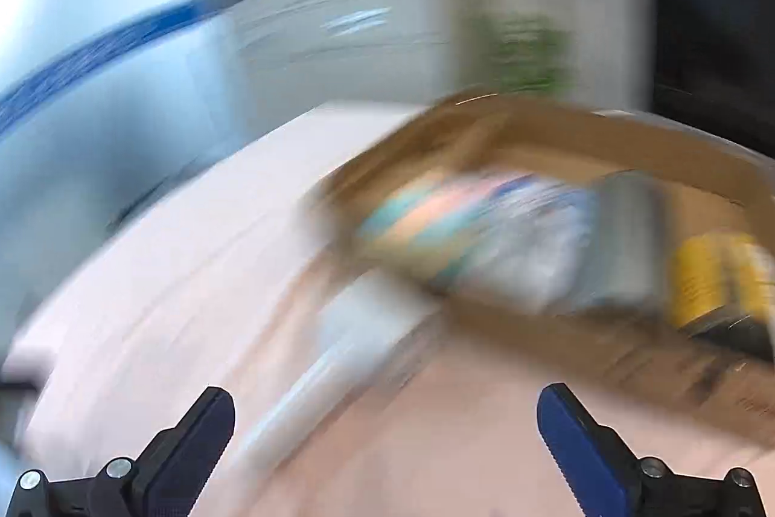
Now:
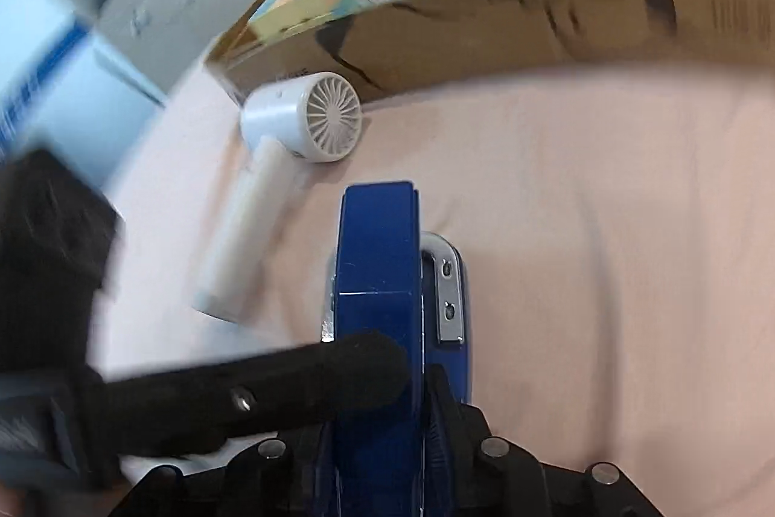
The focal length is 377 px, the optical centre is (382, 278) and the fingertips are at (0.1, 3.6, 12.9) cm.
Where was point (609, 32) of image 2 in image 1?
[655, 385]
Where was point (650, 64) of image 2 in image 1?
[673, 412]
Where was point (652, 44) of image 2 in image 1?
[680, 402]
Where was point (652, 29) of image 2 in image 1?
[686, 395]
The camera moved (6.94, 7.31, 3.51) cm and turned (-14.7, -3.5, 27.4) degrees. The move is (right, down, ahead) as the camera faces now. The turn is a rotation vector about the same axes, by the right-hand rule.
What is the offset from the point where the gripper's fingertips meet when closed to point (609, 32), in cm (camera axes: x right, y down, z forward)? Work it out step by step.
In image 1: (655, 385)
Lens distortion: too large to triangulate
Depth ~ 15.9 cm
Right of the camera ~ 13.6 cm
Down from the camera ~ -14.8 cm
Offset = (right, down, depth) - fingertips = (13.6, -14.8, 15.9) - (0.1, 3.6, 12.9) = (13.5, -18.4, 3.0) cm
If I closed now, would that point be between the fingertips? no
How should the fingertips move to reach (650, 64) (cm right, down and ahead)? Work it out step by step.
In image 1: (673, 412)
Lens distortion: too large to triangulate
Depth ~ 16.1 cm
Right of the camera ~ 16.6 cm
Down from the camera ~ -13.3 cm
Offset = (right, down, depth) - fingertips = (16.6, -13.3, 16.1) - (0.1, 3.6, 12.9) = (16.5, -16.9, 3.2) cm
If I closed now, would that point be between the fingertips? no
